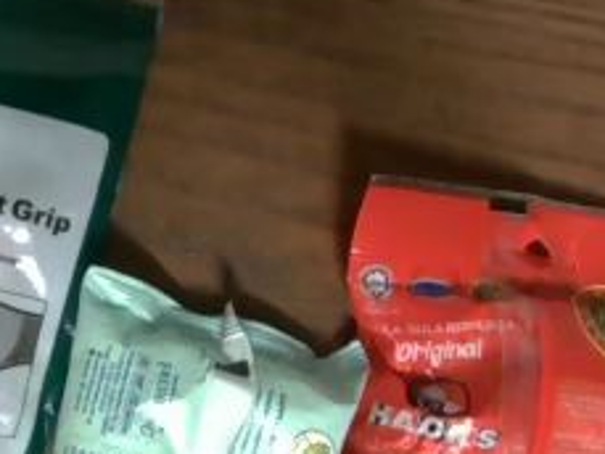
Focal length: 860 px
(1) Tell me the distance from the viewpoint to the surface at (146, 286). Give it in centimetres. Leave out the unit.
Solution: 22.9
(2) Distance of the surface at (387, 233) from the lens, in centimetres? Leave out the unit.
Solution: 23.5
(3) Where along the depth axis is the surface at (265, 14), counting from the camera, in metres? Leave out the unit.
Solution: 0.255
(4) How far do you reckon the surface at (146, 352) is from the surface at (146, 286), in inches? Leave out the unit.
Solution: 0.8
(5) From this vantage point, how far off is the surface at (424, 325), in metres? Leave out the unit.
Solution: 0.236
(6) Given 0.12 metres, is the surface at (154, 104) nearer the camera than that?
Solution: No
